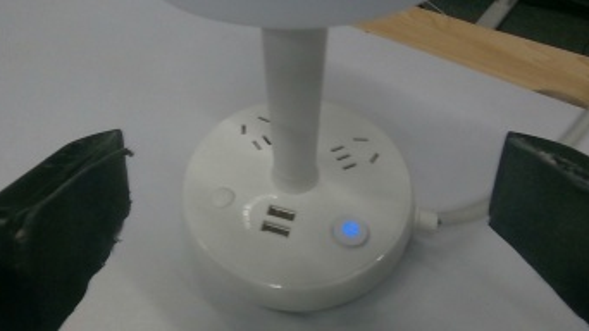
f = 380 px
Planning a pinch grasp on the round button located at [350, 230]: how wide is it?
1.5 centimeters

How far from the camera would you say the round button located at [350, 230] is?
16.6 centimeters

